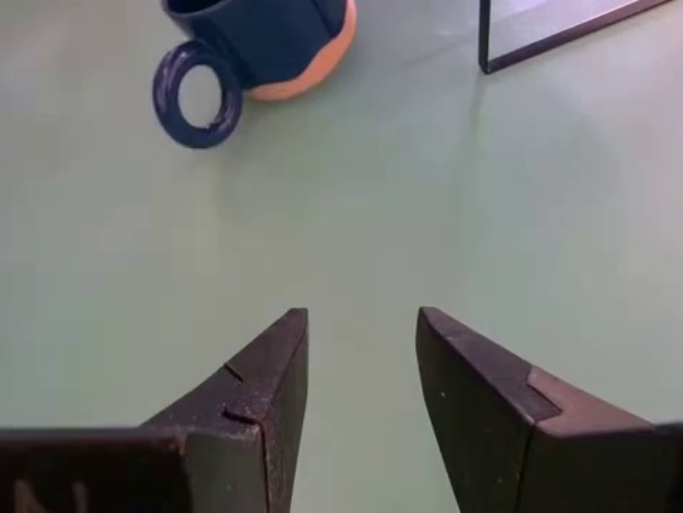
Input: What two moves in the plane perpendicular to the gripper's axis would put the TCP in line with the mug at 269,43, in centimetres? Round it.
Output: left 5, up 8
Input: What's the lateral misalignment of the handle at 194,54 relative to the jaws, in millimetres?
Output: left 94
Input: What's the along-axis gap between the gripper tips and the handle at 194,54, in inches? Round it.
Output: 8
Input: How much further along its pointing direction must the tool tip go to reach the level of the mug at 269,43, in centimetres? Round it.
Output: 21
